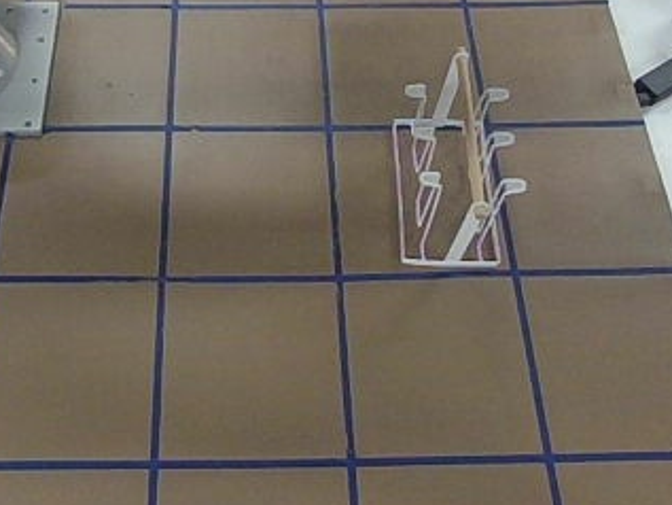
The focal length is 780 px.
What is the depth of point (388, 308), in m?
1.040
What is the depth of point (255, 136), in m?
1.179
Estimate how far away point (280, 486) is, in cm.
93.3
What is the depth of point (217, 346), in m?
1.019
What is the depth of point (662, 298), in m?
1.042
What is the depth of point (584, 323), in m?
1.027
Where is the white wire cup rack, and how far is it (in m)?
(448, 202), 1.117 m
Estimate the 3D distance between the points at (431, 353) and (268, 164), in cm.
35.0
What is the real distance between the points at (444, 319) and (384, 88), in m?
0.377
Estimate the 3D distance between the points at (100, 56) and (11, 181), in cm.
25.3
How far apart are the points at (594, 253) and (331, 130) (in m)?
0.405
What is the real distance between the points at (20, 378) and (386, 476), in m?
0.473
